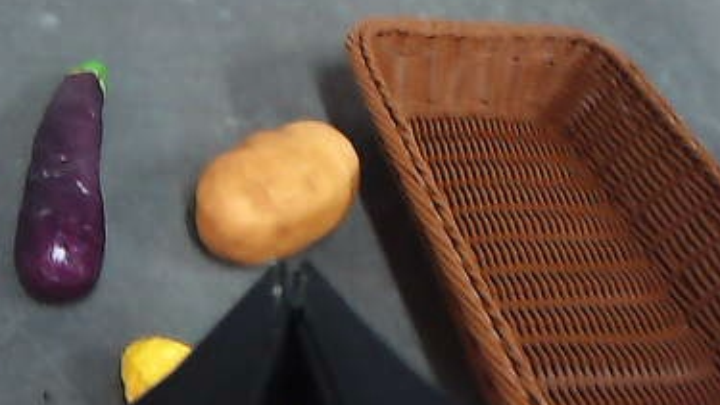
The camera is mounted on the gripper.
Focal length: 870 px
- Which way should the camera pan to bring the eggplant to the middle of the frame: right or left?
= left
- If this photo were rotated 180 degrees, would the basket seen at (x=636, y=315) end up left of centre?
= yes
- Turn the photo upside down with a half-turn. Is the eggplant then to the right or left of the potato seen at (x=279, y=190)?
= right
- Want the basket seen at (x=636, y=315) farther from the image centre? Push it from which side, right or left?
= left
